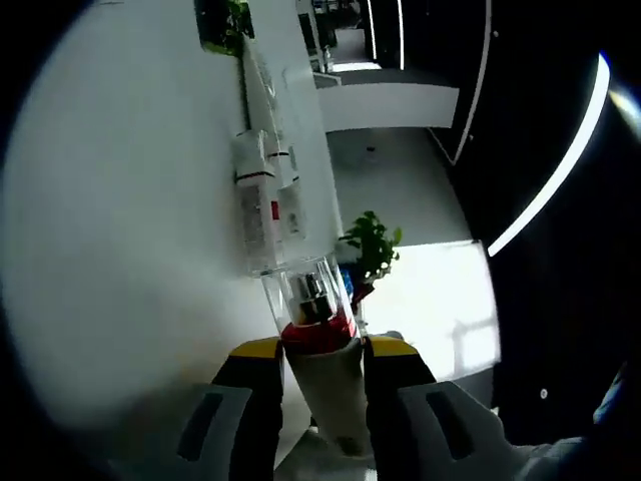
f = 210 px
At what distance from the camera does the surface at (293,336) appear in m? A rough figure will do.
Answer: 0.1 m
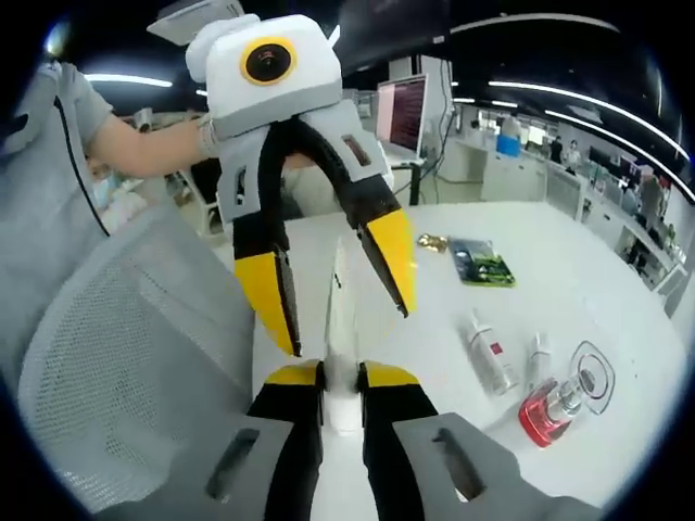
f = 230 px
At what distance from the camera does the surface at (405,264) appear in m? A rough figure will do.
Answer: 0.1 m
